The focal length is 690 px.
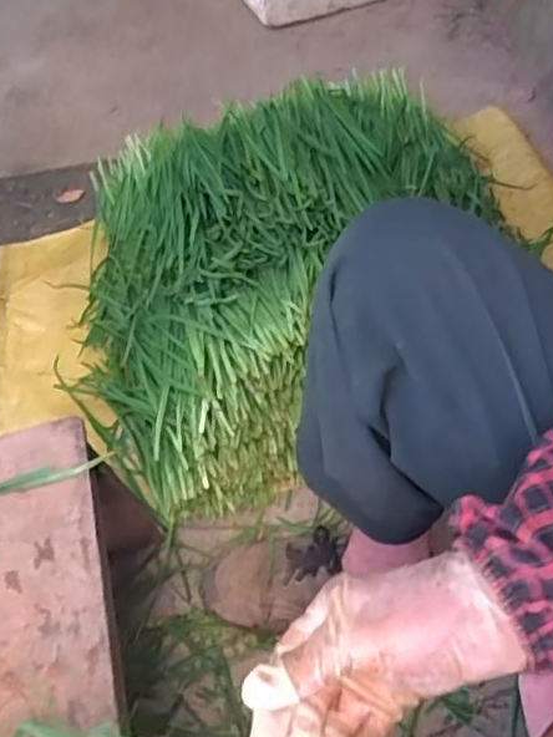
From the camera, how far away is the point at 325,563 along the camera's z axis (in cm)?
73.8

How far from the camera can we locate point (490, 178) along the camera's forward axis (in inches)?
40.93

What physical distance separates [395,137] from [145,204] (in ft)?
1.226

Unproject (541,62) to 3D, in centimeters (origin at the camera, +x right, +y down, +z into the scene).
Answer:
(50.9, -58.8, 128.2)

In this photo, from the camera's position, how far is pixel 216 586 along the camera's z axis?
30.67 inches

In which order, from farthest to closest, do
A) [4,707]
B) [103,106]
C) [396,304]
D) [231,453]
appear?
[103,106]
[231,453]
[4,707]
[396,304]

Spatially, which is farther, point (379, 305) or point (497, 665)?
point (379, 305)

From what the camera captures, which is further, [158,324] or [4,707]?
[158,324]

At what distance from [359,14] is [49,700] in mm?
1383

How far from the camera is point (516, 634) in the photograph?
1.087 feet

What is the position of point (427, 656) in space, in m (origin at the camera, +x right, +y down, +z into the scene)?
(0.072, 0.135, 0.335)

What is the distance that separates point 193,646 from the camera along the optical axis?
80.0 centimetres

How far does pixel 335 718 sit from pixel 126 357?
26.11 inches

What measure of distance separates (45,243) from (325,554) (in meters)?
0.743

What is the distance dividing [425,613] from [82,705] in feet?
0.999

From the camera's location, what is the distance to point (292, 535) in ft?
2.748

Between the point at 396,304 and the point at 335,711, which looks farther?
the point at 396,304

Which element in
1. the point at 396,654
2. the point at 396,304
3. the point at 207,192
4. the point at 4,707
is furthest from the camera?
the point at 207,192

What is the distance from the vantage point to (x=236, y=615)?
768mm

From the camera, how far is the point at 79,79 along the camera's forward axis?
1393 mm

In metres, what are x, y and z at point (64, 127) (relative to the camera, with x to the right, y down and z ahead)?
(-0.408, -0.467, 1.330)

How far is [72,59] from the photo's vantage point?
1.428 m

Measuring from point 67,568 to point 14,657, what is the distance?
71 millimetres
